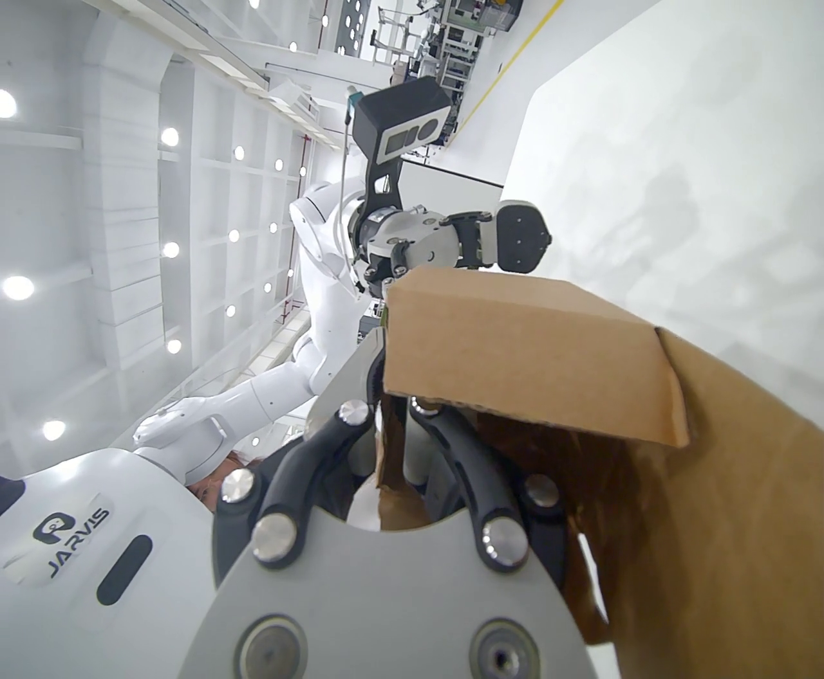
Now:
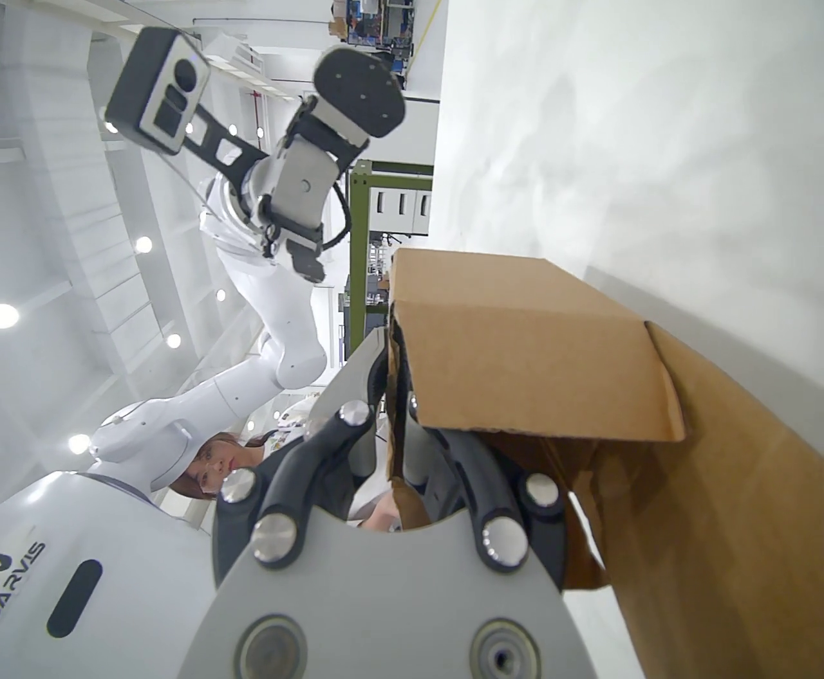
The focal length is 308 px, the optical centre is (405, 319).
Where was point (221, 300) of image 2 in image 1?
[229, 316]
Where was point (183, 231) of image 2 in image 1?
[210, 244]
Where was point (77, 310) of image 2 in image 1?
[90, 298]
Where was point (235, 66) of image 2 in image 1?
[294, 111]
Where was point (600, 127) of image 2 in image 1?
[649, 259]
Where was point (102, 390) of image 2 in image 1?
[91, 381]
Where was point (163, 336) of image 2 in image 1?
[164, 340]
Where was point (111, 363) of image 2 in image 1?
[107, 356]
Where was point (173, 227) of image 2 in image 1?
[203, 239]
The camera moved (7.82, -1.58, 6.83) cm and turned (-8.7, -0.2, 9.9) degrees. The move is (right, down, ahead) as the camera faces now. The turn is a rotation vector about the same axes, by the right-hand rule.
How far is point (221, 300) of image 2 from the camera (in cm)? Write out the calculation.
In image 1: (229, 316)
Lens distortion: small
Without the rotation = (229, 316) rotated by (8.7, 0.2, -9.9) degrees = (228, 300)
Disparity in x = 228 - 221 = 7 px, too small to triangulate
Depth by eye ≈ 560.1 cm
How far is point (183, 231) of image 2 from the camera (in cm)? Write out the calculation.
In image 1: (210, 244)
Lens distortion: small
Without the rotation = (210, 244) rotated by (8.7, 0.2, -9.9) degrees = (189, 230)
Disparity in x = 189 - 183 = 6 px, too small to triangulate
Depth by eye ≈ 458.3 cm
